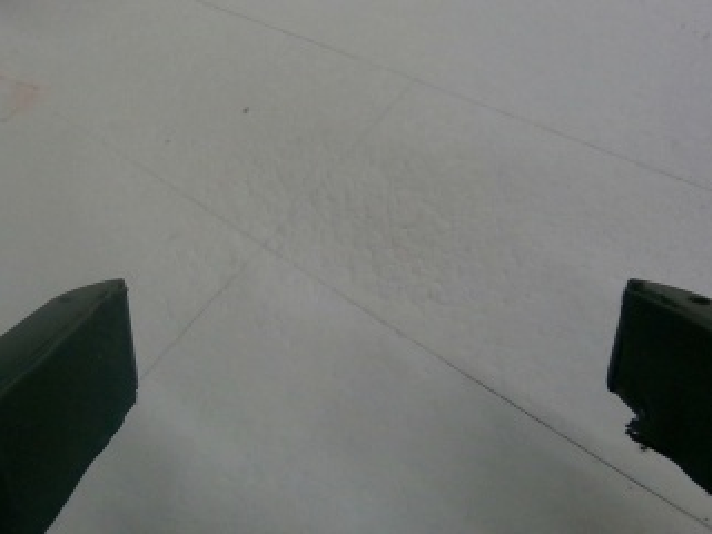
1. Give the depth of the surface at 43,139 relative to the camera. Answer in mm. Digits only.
201
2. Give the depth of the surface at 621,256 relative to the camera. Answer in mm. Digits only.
152
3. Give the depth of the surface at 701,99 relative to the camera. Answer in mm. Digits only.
179
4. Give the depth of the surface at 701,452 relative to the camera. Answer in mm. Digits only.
77
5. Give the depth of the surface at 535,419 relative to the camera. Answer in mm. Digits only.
131
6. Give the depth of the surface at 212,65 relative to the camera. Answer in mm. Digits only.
214
